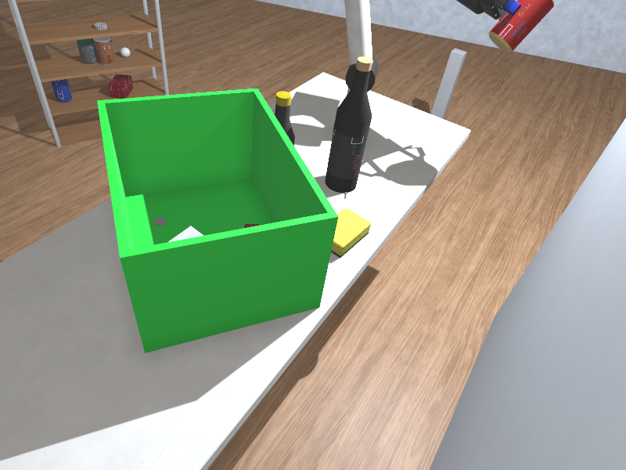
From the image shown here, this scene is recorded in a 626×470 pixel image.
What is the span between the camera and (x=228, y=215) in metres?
0.958

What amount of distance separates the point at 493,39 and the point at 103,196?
161.5 centimetres

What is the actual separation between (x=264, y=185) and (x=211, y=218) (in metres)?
0.131

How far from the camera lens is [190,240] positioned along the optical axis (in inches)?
23.54

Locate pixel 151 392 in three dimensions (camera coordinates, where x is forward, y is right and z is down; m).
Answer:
(0.671, -0.239, 0.232)

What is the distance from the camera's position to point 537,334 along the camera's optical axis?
0.831m

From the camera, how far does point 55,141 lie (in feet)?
7.126

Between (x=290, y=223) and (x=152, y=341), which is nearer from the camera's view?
(x=290, y=223)

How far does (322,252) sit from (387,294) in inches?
42.12

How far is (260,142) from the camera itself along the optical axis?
0.929 meters

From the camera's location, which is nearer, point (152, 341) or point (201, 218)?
point (152, 341)

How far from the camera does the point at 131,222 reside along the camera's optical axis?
91.2 centimetres

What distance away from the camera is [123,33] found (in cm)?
198.4

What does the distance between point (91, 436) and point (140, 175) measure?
51.6cm

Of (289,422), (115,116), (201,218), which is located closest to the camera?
(115,116)

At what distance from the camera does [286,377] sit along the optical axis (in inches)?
56.53

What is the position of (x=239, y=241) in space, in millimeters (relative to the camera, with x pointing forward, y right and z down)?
(623, -100, 9)
